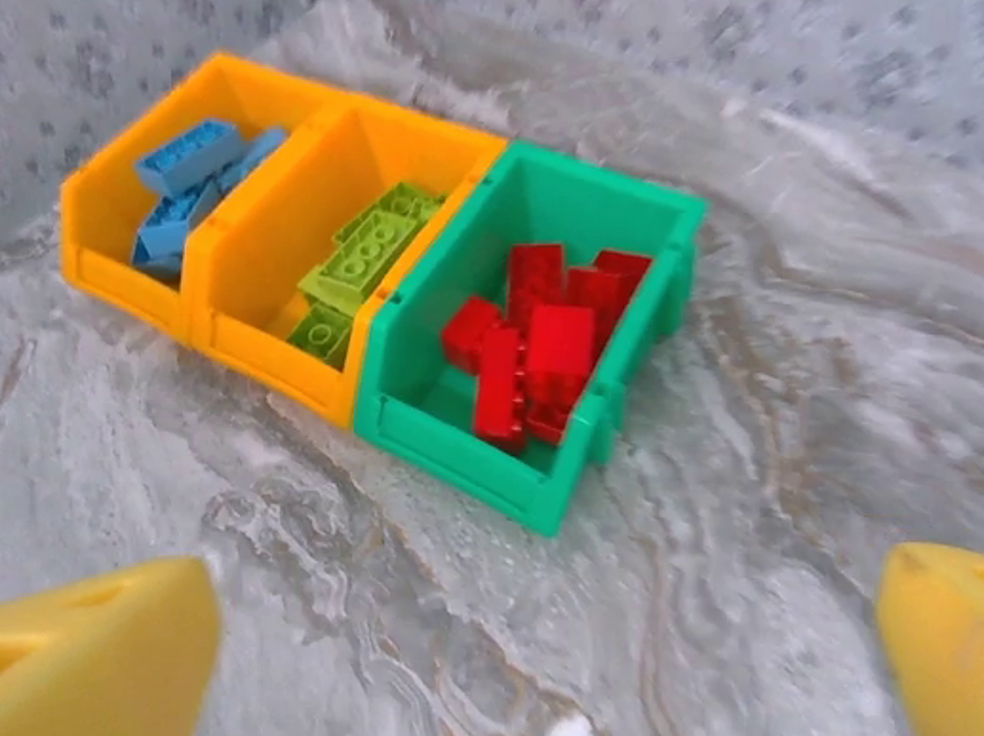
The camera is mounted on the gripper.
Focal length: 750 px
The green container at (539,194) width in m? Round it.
0.12m

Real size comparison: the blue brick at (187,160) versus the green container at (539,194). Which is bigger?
the green container

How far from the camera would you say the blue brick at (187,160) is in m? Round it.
0.48m

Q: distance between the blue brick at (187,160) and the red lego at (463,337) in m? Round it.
0.23m

